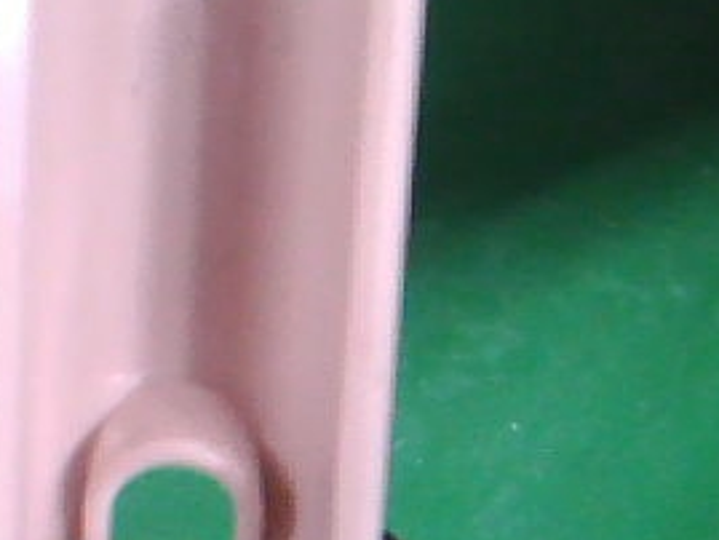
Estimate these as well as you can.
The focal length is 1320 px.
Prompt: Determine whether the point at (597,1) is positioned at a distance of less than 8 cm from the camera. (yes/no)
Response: no

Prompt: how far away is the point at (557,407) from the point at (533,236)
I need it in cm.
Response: 2.8 cm

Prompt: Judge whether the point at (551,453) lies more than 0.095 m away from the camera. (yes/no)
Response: yes

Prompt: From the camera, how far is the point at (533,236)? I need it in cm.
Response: 18.4 cm

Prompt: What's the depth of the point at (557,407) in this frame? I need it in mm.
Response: 196 mm

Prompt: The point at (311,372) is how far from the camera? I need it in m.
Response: 0.108 m

